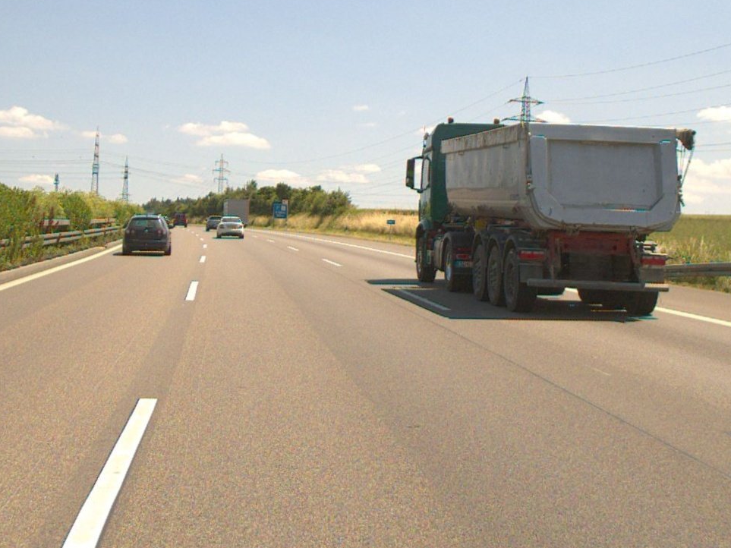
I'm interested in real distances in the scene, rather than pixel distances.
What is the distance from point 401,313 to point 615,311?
12.3ft

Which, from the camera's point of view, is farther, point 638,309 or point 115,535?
point 638,309

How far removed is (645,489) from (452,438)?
5.77 feet

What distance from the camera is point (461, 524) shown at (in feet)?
20.5

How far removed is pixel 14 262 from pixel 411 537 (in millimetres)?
25157

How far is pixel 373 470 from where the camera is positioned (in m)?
7.39

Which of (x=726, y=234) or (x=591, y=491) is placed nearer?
(x=591, y=491)

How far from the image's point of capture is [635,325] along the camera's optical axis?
1804cm

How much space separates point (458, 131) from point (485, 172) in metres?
5.51

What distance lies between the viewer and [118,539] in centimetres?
574

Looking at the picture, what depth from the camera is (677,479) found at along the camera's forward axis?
7.47m

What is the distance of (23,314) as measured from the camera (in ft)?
58.6

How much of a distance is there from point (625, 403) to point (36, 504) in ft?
18.2

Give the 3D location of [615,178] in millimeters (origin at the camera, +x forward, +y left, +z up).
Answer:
(19226, -3860, 1409)

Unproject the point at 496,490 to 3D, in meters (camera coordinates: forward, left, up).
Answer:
(7.06, -0.73, -1.16)

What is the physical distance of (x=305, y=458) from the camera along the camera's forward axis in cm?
770

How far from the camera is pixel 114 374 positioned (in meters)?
11.5

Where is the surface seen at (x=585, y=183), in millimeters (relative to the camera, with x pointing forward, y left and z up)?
(19161, -3387, 1346)

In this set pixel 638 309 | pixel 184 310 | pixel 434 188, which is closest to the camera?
pixel 184 310

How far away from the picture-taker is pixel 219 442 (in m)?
8.10

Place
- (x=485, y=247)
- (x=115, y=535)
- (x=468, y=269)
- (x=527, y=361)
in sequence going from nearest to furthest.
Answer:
(x=115, y=535)
(x=527, y=361)
(x=485, y=247)
(x=468, y=269)

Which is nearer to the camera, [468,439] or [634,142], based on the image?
[468,439]

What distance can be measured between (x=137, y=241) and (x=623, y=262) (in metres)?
25.4
